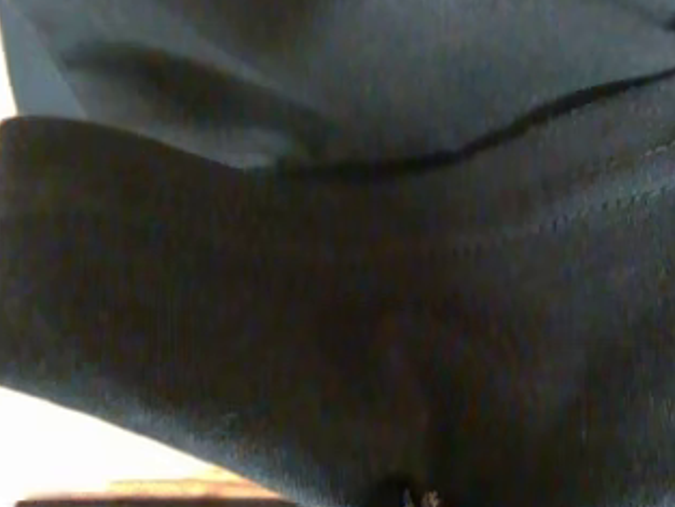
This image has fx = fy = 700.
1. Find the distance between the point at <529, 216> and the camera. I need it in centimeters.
It's about 18.0 centimeters away.
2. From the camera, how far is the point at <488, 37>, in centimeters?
Roughly 17.9 centimeters from the viewpoint.
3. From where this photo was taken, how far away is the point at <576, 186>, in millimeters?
Somewhere near 180 millimeters.
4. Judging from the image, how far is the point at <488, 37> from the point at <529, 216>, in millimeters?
~48 millimeters
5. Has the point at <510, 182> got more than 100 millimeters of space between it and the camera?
yes
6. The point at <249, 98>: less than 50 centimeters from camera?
yes
